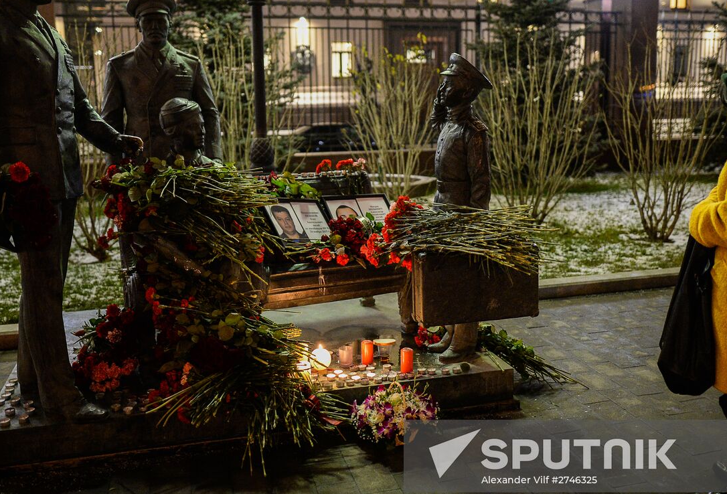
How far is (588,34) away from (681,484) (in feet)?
50.8

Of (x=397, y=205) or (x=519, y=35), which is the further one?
(x=519, y=35)

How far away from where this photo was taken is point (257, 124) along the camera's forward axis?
6.74 meters

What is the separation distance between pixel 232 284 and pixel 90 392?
107 cm

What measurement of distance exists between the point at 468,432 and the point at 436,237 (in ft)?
3.93

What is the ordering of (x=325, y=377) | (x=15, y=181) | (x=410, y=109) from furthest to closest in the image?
(x=410, y=109), (x=325, y=377), (x=15, y=181)

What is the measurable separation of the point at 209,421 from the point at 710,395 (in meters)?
3.33

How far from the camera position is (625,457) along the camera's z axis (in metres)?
3.95

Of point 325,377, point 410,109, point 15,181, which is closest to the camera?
point 15,181

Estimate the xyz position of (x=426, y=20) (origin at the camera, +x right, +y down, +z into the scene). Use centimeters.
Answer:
(161, -582, 1793)

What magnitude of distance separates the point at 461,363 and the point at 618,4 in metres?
16.1

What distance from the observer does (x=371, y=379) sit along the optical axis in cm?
451

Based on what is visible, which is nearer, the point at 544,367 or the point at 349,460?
the point at 349,460

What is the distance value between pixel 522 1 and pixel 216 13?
6.84 metres

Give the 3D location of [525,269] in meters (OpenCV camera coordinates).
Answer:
(0.98, 0.14, 4.24)

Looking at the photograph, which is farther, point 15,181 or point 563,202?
point 563,202

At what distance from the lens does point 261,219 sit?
183 inches

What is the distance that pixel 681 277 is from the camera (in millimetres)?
3450

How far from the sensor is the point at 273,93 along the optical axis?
1202 centimetres

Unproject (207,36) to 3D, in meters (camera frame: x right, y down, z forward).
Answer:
(-2.83, -3.83, 12.76)

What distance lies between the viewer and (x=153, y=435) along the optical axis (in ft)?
13.3

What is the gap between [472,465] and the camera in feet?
12.8

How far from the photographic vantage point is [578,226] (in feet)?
35.9
